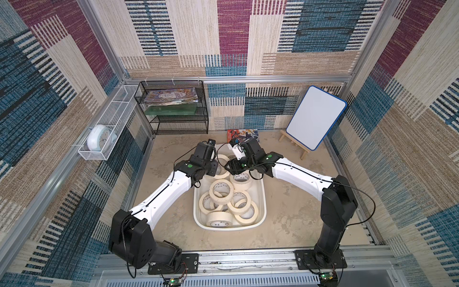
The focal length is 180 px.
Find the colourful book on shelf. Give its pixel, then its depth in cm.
(184, 95), 87.2 cm
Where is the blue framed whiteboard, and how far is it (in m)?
(317, 110), 0.877 m
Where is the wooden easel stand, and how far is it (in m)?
(289, 138), 1.092 m
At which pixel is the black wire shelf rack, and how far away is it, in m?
(181, 105), 0.831 m
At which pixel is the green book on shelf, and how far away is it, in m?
(182, 109), 1.029 m
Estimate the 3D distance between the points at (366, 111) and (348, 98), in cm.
17.3
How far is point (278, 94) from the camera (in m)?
1.077
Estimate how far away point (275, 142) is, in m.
1.166
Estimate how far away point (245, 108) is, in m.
1.148
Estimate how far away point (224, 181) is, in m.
0.869
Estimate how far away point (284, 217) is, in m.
0.871
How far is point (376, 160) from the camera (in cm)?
83.8
